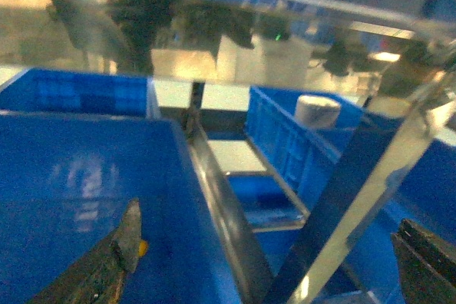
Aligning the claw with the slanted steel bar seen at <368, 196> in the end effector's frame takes 10.4 cm right and 8.3 cm down.
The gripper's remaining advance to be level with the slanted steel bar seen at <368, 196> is 13.1 cm.
